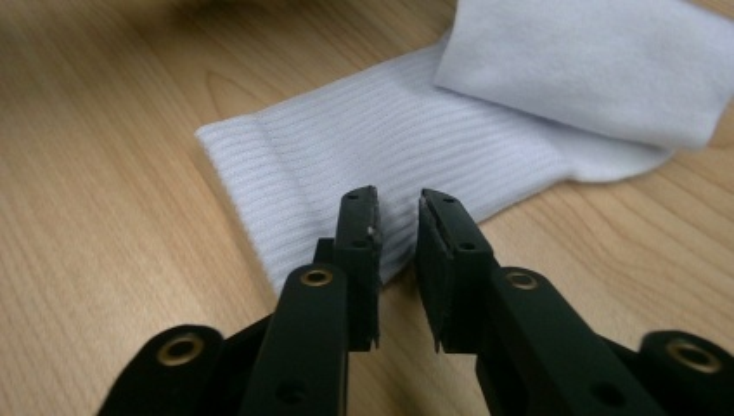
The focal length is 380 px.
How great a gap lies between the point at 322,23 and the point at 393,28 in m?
0.030

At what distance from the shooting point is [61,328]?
0.101 metres

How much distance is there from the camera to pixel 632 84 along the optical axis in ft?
0.331

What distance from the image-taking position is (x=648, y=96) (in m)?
0.101

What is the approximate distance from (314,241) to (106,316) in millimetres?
63

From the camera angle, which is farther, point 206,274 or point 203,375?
point 206,274

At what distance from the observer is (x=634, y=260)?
11.2 cm

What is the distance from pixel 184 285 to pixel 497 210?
0.306ft

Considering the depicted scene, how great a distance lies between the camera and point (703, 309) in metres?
0.106

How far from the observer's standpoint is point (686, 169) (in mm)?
127

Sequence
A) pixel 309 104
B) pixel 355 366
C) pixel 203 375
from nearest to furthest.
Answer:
pixel 203 375, pixel 355 366, pixel 309 104

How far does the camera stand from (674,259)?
11.3 centimetres

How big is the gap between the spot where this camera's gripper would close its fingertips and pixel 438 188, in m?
0.019

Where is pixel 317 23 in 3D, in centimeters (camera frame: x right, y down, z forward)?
(-2.0, -7.7, 15.7)

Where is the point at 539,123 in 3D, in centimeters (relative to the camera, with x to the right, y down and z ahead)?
(5.5, -2.6, 11.9)

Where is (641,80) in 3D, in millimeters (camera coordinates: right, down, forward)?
(74, -34, 100)

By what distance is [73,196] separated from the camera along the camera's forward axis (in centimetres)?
11.9

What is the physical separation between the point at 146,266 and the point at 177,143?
0.044m

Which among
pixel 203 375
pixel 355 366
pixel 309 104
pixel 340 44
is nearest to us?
pixel 203 375

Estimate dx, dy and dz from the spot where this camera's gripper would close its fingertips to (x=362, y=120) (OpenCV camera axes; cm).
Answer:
(-1.0, -3.4, 0.8)

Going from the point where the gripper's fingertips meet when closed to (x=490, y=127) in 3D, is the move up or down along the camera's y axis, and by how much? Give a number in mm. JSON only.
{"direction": "up", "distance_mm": 31}

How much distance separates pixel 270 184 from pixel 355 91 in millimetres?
50

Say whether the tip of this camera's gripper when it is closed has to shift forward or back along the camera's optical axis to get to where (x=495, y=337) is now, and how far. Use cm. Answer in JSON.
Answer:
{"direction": "back", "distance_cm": 4.4}

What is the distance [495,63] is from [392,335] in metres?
0.084

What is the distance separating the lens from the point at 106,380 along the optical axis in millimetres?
96

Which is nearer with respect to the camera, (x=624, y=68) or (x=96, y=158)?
(x=624, y=68)
